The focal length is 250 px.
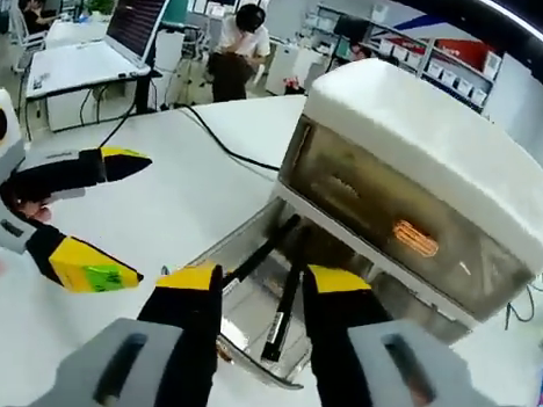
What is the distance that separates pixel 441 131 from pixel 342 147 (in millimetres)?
72

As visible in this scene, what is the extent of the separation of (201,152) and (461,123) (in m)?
0.42

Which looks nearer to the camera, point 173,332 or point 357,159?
point 173,332

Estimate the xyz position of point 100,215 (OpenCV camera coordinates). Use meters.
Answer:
(-0.231, 0.026, 0.276)

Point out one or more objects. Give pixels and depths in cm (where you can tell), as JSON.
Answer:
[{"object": "open laptop", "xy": [146, 2], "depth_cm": 34.0}, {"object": "black pen", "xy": [283, 310]}]

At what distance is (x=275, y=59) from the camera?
9.810 ft

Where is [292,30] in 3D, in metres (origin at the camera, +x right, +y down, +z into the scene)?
(0.542, -3.847, 4.502)

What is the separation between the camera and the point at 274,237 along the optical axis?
23.0cm

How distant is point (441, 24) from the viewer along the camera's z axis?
9.400 ft

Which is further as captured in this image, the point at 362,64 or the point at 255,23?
the point at 255,23

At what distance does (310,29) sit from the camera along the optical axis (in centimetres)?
438.8

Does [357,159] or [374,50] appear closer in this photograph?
[357,159]

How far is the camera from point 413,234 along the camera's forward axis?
13.4cm

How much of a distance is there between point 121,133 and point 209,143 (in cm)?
19.0

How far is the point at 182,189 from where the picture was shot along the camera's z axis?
1.197ft

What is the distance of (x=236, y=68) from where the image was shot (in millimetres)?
1725

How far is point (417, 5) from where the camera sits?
116.75 inches

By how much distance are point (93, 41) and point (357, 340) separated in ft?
2.84
